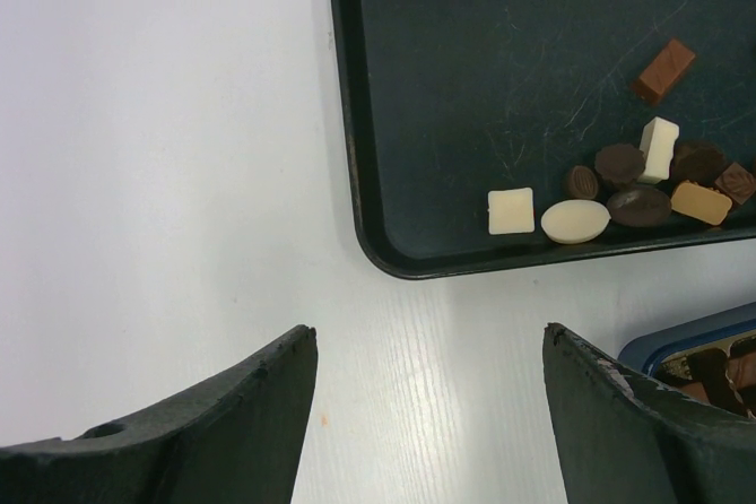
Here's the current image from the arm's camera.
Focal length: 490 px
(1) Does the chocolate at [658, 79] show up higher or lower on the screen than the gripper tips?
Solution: Higher
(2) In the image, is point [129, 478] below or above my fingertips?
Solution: Below
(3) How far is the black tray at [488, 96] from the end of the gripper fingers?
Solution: Approximately 22.3 cm
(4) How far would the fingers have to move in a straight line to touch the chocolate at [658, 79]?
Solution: Approximately 24.3 cm
